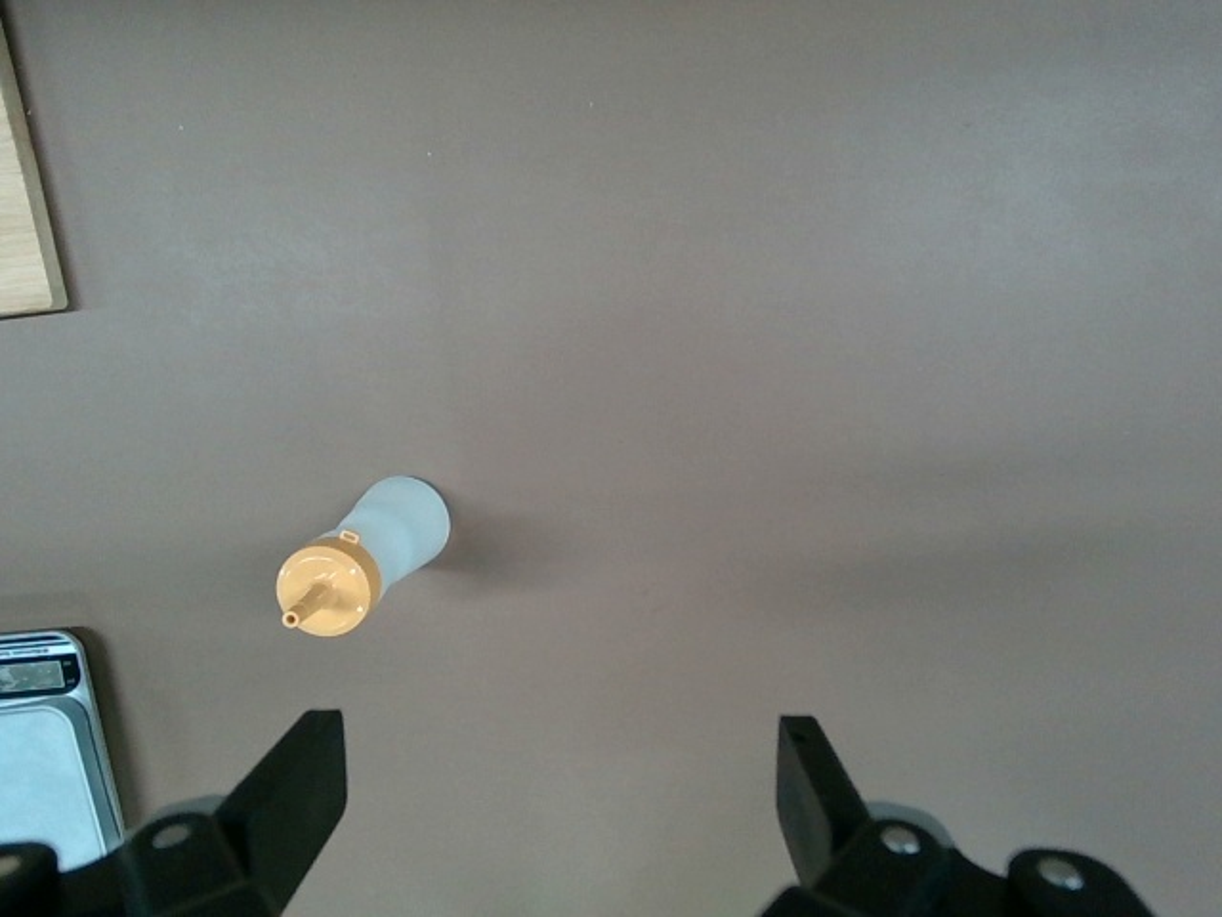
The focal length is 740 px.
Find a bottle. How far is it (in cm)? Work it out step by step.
Pixel: (396, 526)
Endpoints: (335, 530), (387, 588)
Size in the image = √((387 − 335)² + (588 − 530)²) = 78 px
True size ≈ 4.5 cm
Depth = focal length × true size ÷ size in the image = 740 × 4.5 ÷ 78 = 42.7 cm
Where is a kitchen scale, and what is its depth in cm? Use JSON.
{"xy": [58, 782], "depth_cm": 56.7}
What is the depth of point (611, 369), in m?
0.539
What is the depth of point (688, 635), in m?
0.574
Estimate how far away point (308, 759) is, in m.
0.132
